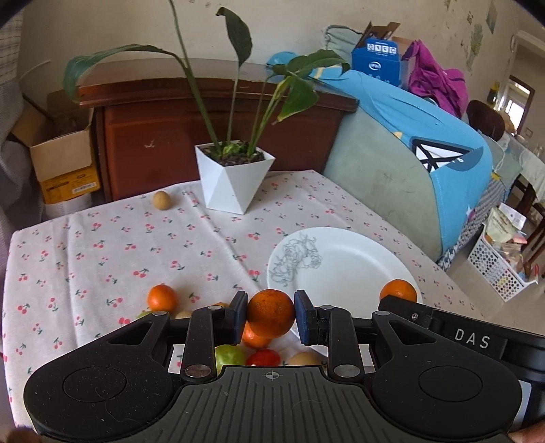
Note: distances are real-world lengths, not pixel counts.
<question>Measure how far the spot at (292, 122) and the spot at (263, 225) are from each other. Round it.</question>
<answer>0.21 metres</answer>
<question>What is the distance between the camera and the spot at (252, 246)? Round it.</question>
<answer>0.32 metres</answer>
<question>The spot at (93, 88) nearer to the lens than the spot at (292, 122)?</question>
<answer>yep</answer>
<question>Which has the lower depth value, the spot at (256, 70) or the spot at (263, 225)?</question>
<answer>the spot at (263, 225)</answer>
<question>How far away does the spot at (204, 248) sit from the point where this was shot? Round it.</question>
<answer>0.30 metres</answer>
